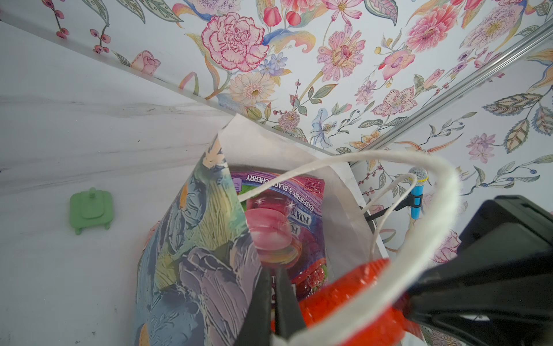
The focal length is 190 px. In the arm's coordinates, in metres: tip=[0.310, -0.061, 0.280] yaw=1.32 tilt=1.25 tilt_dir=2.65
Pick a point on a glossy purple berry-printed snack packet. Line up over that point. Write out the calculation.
Glossy purple berry-printed snack packet: pixel (283, 212)
Spot straight below the gripper: (152, 324)
Offset right in the image ≈ 0.043 m
Offset up in the image ≈ 0.067 m
Image right, in the arm's axes = (cos(yaw), sin(yaw)) = (cos(1.32), sin(1.32)) = (0.248, 0.969)
Image up, in the arm's axes = (-sin(yaw), cos(yaw)) = (-0.969, 0.248)
Move = offset right × image right + offset up × image up = 0.043 × (0.248, 0.969) + 0.067 × (-0.969, 0.248) = (-0.054, 0.058) m
New position = tip + move = (0.310, -0.061) + (-0.054, 0.058) = (0.256, -0.003) m
Length of the move = √((-0.054)² + 0.058²) = 0.079 m
Lined up to begin with (within 0.02 m)? 0.079 ≥ 0.02, so no
